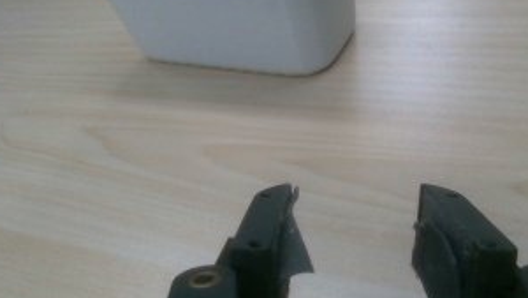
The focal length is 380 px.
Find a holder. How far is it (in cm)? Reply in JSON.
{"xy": [238, 22], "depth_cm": 20.5}
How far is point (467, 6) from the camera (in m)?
0.245
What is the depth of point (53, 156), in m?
0.217
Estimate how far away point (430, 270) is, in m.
0.090
